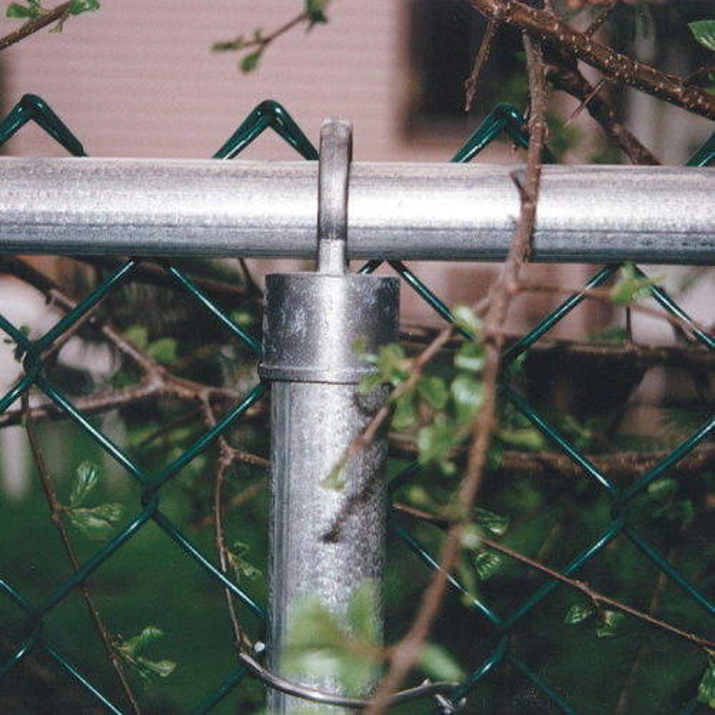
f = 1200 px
Prompt: What's the actual width across the thin twig near (597, 107)?
Response: roughly 0.9 cm

Prompt: How much is the distance from the green leaf near (142, 661) to the thin twig near (597, 107)?
Response: roughly 31.9 cm

Prompt: From the camera's point of view, which is nearer: the metal bracket near (333, 196) or the green leaf near (142, 661)?
Response: the metal bracket

Prompt: From this vantage point, how far off is the thin twig near (597, 107)?
Response: roughly 55.7 cm

Prompt: The metal bracket near (333, 196) length?
Response: roughly 5.0 cm

